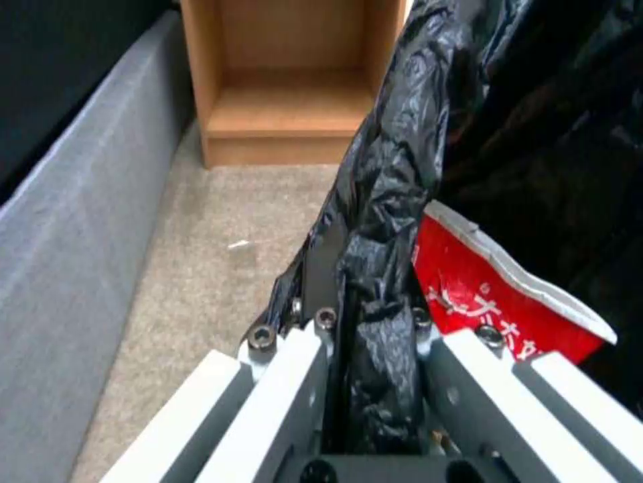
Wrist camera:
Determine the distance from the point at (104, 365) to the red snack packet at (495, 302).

42.2cm

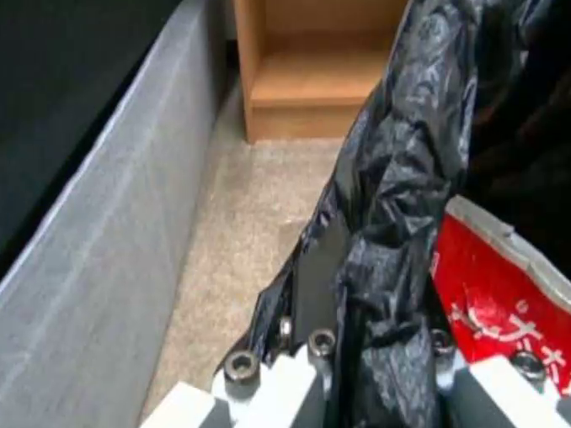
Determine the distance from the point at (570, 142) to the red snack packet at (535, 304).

6.9cm

